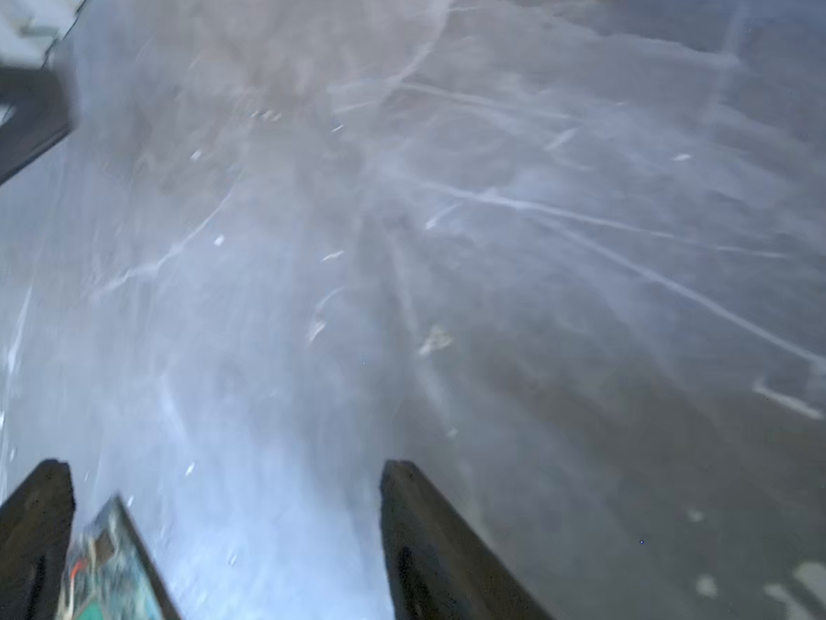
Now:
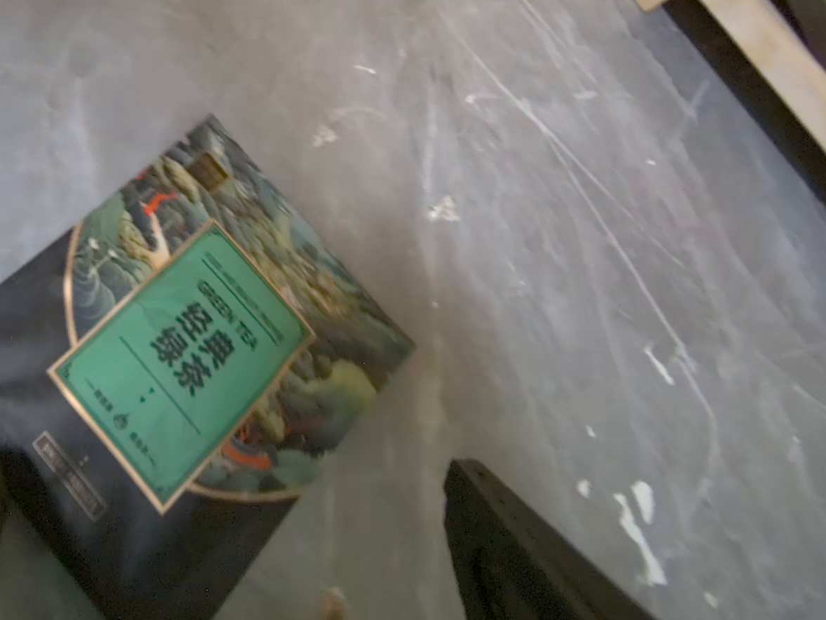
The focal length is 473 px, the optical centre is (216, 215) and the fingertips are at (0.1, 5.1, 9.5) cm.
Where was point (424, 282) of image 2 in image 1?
[435, 416]
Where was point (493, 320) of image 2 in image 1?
[520, 425]
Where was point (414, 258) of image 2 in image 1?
[419, 397]
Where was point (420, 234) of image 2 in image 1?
[418, 373]
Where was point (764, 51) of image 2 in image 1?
out of view
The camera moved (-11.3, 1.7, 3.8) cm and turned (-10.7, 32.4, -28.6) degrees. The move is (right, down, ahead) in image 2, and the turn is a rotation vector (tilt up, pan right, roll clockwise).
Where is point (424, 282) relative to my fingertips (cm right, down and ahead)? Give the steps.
Same point in image 1: (435, 416)
Lens distortion: small
With the camera's turn undone = (435, 416) rotated by (10.7, -32.4, 28.6) degrees = (70, 322)
Shift in x = 70 − 424 = -354 px
Pixels from centre = 70 − 216 = -146 px
Depth = (focal length × move right − pixels from centre × move ahead) / shift = (473 × (-11.3) − (-146) × 3.8) / (-354) = (-5344.9 − (-554.8)) / (-354) = -4790.1 / (-354) = 13.5 cm
Right of the camera = (x − centre x) × depth / focal length = (424 − 216) × 13.5 / 473 = 5.9 cm
Down from the camera = (y − centre y) × depth / focal length = (282 − 215) × 13.5 / 473 = 1.9 cm
From the fingertips = (right, down, depth) − fingertips = (5.9, 1.9, 13.5) − (0.1, 5.1, 9.5) = (5.8, -3.2, 4.0) cm
Between the fingers? no
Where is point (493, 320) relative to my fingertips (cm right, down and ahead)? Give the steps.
Same point in image 1: (520, 425)
Lens distortion: small
With the camera's turn undone = (520, 425) rotated by (10.7, -32.4, 28.6) degrees = (130, 348)
Shift in x = 130 − 493 = -363 px
Pixels from centre = 130 − 216 = -86 px
Depth = (focal length × move right − pixels from centre × move ahead) / shift = (473 × (-11.3) − (-86) × 3.8) / (-363) = (-5344.9 − (-326.8)) / (-363) = -5018.1 / (-363) = 13.8 cm
Right of the camera ≈ 8.1 cm
Down from the camera ≈ 2.8 cm
From the fingertips = (right, down, depth) − fingertips = (8.1, 2.8, 13.8) − (0.1, 5.1, 9.5) = (8.0, -2.3, 4.3) cm
Between the fingers? no
